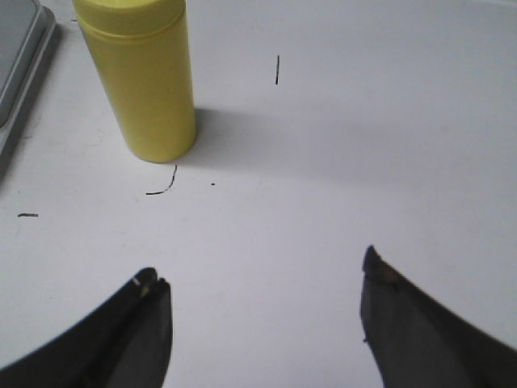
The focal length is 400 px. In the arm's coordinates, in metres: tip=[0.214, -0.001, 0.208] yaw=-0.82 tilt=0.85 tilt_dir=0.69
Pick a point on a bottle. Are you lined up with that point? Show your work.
Bottle: pixel (137, 40)
Where the gripper would land if lowered straight down: (247, 355)
Error right in the picture ≈ -0.066 m
Error up in the picture ≈ 0.149 m
Picture right, in the arm's axes = (cos(yaw), sin(yaw)) = (cos(-0.82), sin(-0.82)) = (0.682, -0.731)
Picture up, in the arm's axes = (-sin(yaw), cos(yaw)) = (0.731, 0.682)
Move = error right × picture right + error up × picture up = -0.066 × (0.682, -0.731) + 0.149 × (0.731, 0.682) = (0.064, 0.150) m
Goal = tip + move = (0.214, -0.001) + (0.064, 0.150) = (0.278, 0.149) m
Distance to move = √(0.064² + 0.150²) = 0.163 m
Lined up (within 0.02 m)? 0.163 ≥ 0.02, so no
